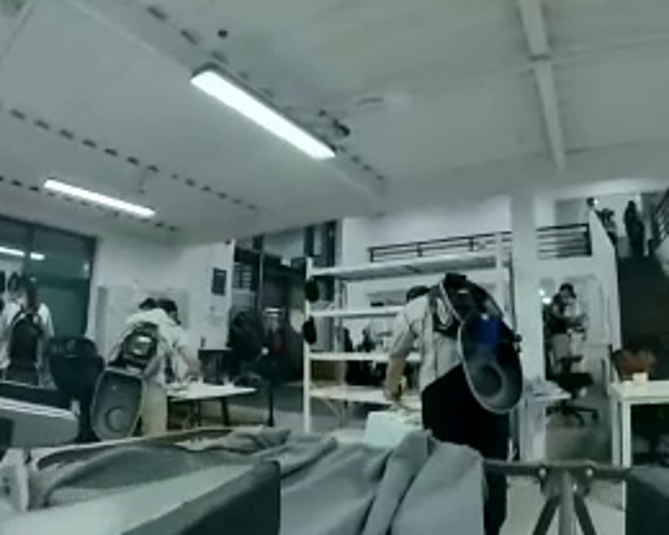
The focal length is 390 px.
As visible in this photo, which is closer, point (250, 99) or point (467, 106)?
point (250, 99)

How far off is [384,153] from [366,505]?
345.4 cm

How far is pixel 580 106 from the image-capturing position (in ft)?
8.03

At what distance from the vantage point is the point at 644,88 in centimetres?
205.3

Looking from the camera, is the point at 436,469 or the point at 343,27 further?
the point at 343,27

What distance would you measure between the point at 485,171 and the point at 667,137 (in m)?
1.79

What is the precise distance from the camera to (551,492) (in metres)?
0.47

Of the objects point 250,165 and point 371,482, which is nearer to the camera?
point 371,482

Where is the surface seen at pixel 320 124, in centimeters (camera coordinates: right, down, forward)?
(-14.5, -116.2, 314.9)

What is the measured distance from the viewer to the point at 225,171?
4145mm

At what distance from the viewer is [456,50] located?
7.094ft

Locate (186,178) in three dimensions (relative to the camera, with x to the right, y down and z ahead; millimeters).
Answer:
(-1655, -970, 4353)

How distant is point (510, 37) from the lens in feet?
6.45

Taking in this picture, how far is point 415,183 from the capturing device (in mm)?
4059

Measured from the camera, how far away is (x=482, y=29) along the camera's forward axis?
1.95 metres

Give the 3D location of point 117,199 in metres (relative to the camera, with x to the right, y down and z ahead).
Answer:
(-2.300, -0.706, 4.041)

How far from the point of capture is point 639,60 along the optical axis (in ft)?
5.98

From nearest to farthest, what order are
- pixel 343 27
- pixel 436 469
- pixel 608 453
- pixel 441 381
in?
pixel 436 469 < pixel 441 381 < pixel 343 27 < pixel 608 453

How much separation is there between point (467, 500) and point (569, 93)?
9.515 feet

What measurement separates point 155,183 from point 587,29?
442.7 cm

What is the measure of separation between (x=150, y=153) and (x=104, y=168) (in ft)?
2.50

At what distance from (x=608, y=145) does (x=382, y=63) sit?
2.23 m

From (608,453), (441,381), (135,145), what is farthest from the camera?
(135,145)
